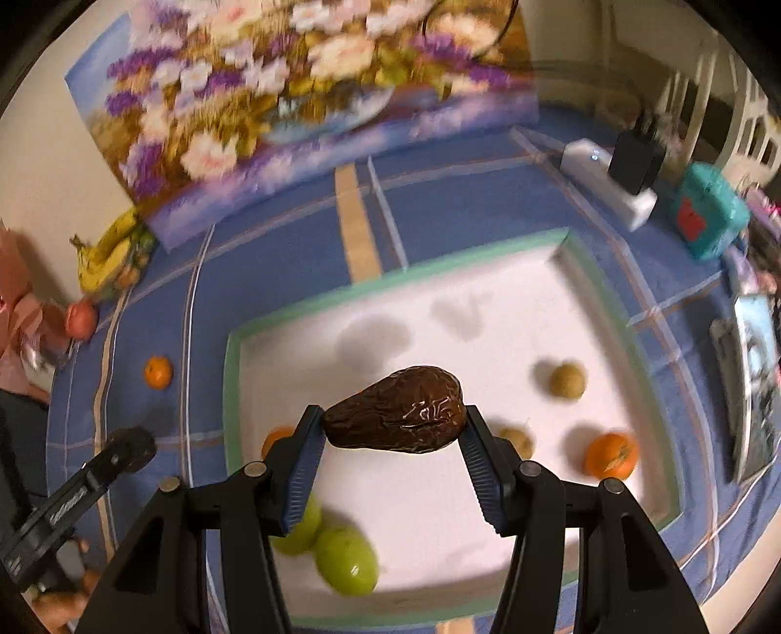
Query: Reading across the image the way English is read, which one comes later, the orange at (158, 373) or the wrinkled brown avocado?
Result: the wrinkled brown avocado
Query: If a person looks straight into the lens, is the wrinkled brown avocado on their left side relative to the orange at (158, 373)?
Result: yes
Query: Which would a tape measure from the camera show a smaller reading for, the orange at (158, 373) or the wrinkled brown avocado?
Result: the wrinkled brown avocado
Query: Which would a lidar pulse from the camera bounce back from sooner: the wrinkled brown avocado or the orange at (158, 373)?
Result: the wrinkled brown avocado
